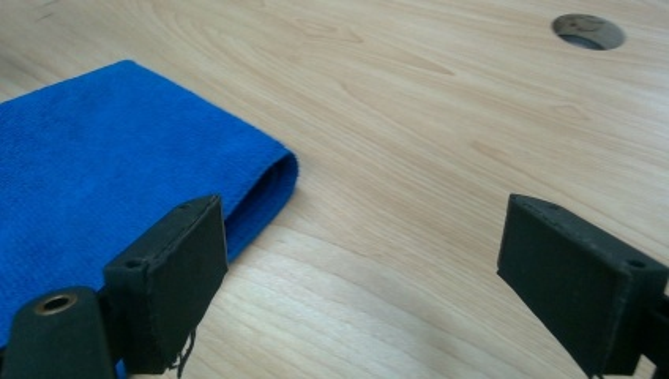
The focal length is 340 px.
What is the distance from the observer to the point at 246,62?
245 millimetres

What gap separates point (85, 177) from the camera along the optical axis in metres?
0.171

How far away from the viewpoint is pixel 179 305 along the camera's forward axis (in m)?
0.071

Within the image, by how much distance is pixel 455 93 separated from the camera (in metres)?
0.219

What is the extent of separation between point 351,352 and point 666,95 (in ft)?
0.811

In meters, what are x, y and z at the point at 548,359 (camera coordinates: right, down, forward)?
(0.082, 0.065, 0.130)

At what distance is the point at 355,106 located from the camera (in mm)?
214

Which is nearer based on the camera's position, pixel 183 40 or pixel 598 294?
pixel 598 294

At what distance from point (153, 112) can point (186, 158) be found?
1.66 inches

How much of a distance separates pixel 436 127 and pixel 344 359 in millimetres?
136

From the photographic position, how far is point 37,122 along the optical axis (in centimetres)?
18.4

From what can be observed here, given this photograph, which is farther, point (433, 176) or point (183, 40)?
point (183, 40)

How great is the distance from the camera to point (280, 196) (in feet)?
0.558

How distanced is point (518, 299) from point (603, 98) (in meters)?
0.153

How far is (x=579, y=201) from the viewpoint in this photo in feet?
0.557

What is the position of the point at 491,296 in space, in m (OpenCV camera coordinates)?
(0.067, 0.045, 0.144)

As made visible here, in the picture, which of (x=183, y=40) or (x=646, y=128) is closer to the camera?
(x=646, y=128)
